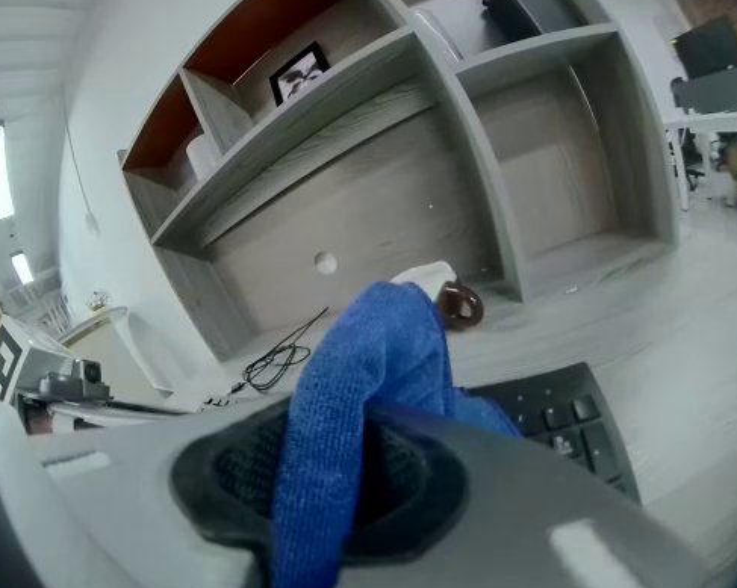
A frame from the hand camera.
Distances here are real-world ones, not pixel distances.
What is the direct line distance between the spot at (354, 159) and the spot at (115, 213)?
Roughly 116 cm.
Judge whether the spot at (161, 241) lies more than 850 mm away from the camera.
Nope.
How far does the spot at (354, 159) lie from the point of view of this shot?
Roughly 35 cm.
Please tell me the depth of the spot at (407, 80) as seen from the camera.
Roughly 27 cm.
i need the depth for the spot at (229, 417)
Roughly 7 cm.
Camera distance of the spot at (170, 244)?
Roughly 41 cm.
